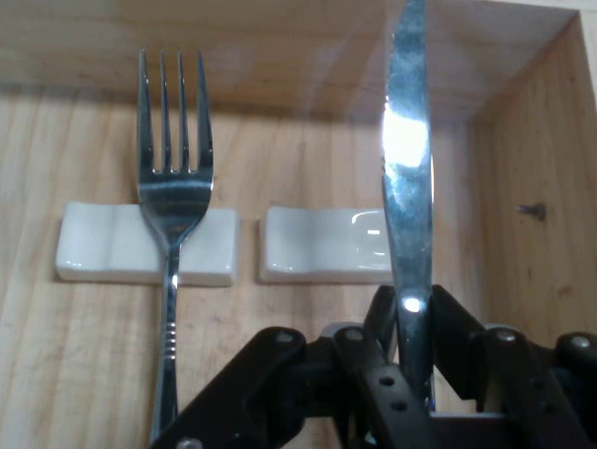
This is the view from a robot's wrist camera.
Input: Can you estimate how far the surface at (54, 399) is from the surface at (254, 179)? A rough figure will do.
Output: 13 cm
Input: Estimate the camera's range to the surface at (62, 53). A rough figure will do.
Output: 27 cm
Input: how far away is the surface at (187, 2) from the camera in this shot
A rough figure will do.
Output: 24 cm
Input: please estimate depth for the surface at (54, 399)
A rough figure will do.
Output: 25 cm
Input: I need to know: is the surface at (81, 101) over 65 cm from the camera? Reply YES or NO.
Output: NO
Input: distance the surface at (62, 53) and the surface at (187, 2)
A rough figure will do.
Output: 7 cm
